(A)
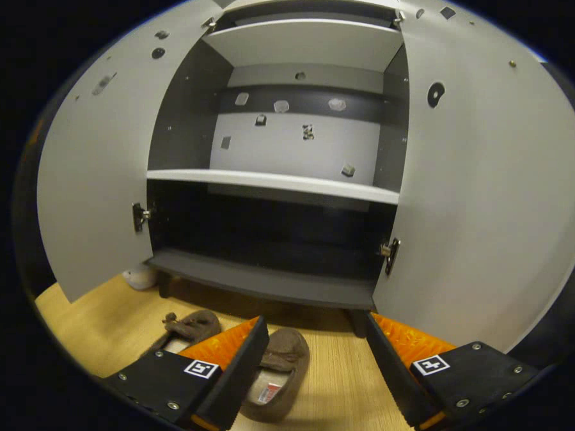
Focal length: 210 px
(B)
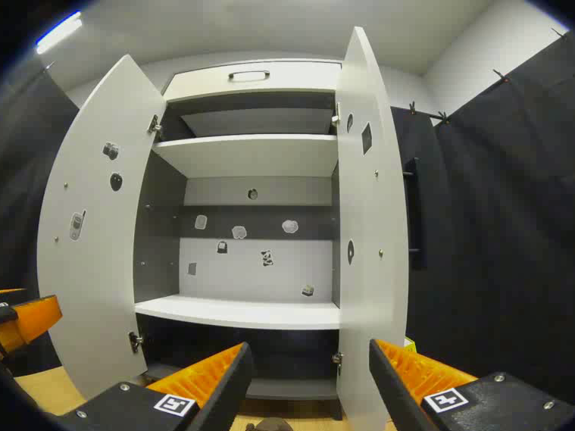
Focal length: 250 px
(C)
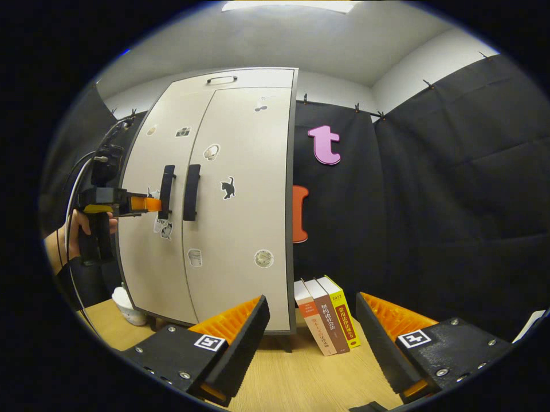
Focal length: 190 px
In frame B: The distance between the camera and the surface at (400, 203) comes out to 22 centimeters.
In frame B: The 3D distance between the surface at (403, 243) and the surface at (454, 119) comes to 132 centimeters.
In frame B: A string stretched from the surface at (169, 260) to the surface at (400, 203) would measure 70 centimeters.
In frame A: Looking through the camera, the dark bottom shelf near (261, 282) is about 35 centimeters away.
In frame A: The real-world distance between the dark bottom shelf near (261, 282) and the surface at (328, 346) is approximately 21 centimeters.
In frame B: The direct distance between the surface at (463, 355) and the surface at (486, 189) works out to 88 centimeters.
